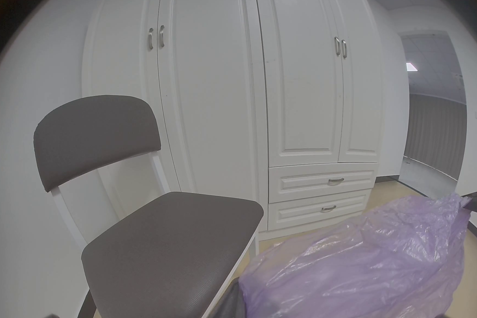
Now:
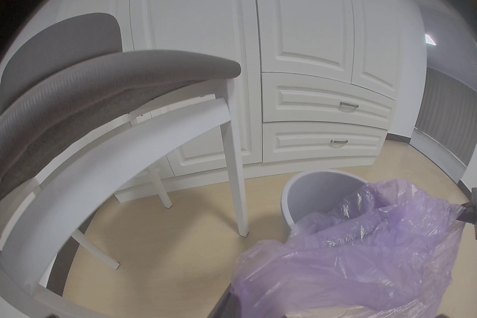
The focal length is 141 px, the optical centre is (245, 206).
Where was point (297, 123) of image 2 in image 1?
[295, 201]
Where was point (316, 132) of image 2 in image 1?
[309, 204]
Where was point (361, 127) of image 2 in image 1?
[347, 193]
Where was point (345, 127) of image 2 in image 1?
[333, 196]
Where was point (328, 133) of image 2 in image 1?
[319, 203]
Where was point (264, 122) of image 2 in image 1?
[269, 203]
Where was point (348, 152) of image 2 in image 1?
[337, 213]
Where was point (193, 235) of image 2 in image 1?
hidden
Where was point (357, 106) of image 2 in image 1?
[343, 179]
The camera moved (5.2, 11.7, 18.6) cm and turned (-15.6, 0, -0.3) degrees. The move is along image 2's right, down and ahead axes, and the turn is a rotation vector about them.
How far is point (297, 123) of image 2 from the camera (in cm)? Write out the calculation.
Match in image 1: (295, 201)
Lens distortion: too large to triangulate
Depth by eye ≈ 50.8 cm
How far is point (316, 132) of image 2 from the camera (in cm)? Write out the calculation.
Match in image 1: (309, 204)
Lens distortion: too large to triangulate
Depth by eye ≈ 54.4 cm
